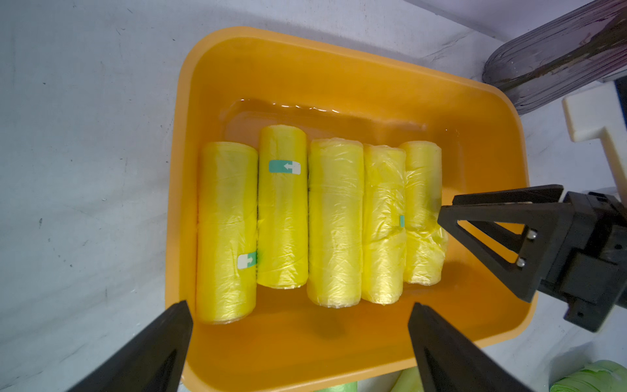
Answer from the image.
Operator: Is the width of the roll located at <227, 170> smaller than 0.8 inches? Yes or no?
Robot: no
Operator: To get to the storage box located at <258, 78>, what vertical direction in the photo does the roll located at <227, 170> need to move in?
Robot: up
